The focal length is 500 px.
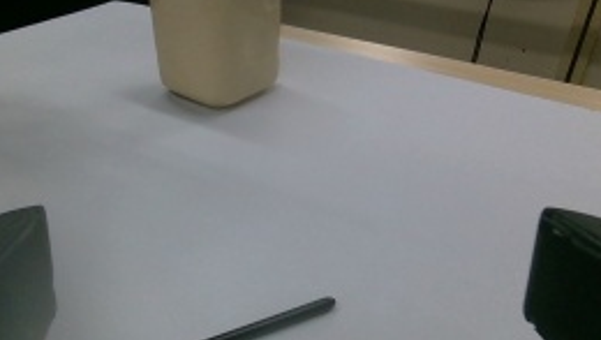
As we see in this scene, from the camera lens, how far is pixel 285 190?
307 millimetres

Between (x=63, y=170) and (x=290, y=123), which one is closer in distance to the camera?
(x=63, y=170)

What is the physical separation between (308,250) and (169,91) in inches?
9.02

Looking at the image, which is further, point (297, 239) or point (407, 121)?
point (407, 121)

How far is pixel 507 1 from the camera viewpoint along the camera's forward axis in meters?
1.411

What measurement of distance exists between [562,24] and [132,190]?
1.379 metres

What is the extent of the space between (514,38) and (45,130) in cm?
136.9

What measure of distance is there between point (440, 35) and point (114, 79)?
1.253 metres

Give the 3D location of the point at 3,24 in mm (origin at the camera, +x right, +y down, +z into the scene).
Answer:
(-540, -266, 865)

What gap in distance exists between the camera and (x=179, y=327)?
0.214m

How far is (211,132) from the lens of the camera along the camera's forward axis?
14.35 inches

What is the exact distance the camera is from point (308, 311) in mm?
226

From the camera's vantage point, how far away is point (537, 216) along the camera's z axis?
29.3cm

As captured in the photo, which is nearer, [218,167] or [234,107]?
[218,167]

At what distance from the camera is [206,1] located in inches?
13.72

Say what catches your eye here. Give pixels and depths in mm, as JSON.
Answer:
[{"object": "cup", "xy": [213, 24], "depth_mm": 356}]

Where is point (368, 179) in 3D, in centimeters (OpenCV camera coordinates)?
(4.1, 0.6, 31.9)

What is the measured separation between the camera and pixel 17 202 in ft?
0.937
